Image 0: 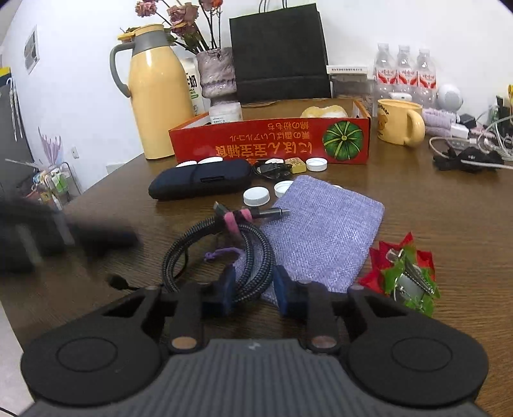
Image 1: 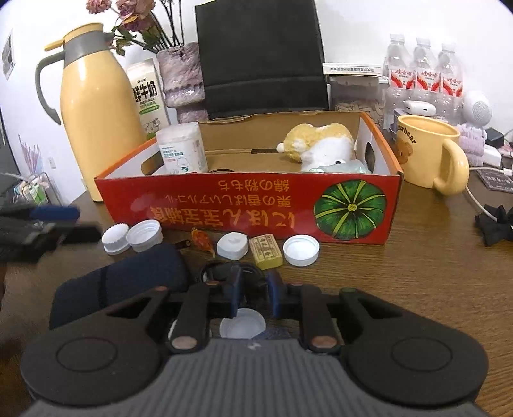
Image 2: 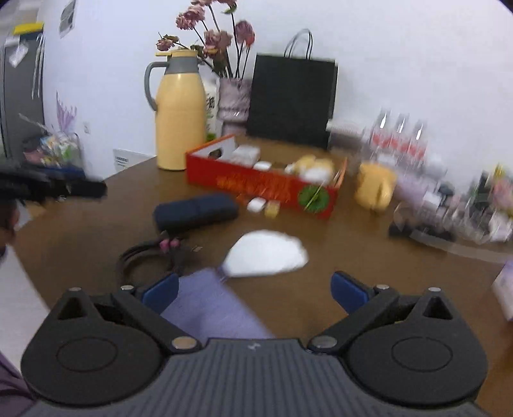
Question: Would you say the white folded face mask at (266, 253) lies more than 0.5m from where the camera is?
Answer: No

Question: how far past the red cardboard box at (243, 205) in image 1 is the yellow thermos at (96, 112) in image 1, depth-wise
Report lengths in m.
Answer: 0.073m

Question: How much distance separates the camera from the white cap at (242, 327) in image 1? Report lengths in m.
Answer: 0.138m

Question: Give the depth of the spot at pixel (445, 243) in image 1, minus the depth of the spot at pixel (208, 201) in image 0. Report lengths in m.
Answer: -0.115m

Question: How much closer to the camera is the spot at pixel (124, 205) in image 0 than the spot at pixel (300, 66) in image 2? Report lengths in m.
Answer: 0.249m

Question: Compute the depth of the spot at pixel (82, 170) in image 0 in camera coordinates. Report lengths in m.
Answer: 1.331m

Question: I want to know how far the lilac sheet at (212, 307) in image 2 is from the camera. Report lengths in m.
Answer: 0.250m

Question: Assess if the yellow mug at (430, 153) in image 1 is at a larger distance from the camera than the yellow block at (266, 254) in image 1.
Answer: Yes

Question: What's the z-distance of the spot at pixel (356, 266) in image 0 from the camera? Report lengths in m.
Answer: 0.164m

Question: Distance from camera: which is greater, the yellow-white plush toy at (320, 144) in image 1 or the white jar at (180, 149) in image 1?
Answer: The white jar

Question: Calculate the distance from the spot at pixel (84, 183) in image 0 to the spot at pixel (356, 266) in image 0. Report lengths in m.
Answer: 1.827m

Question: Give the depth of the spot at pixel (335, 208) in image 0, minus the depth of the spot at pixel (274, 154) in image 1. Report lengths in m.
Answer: -0.179m

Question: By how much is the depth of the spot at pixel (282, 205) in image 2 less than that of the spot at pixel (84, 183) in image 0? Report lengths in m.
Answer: 0.941m

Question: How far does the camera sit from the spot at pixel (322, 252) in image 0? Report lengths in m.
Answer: 0.177m

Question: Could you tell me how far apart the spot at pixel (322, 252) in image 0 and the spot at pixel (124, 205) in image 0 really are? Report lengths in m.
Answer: 0.295m

